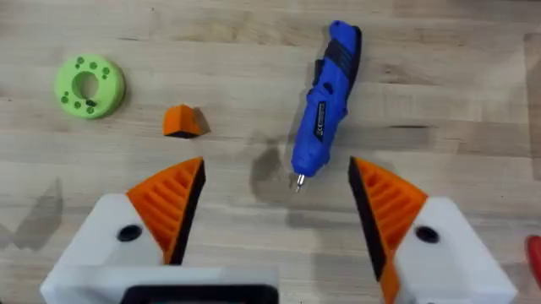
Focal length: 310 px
<question>Compute the depth of the point at x=248, y=143 in camera coordinates.
1: 28 inches
2: 46 inches
3: 17 inches
4: 75 inches</question>
<answer>3</answer>
<question>Determine whether the point at x=31, y=186 is positioned at a distance of less than 8 inches from the camera.
1: Yes
2: No</question>
<answer>2</answer>
<question>what is the distance from camera to the point at x=481, y=235 minus the distance to the point at x=202, y=273
1: 12 inches
2: 100 inches
3: 25 inches
4: 50 inches</question>
<answer>1</answer>
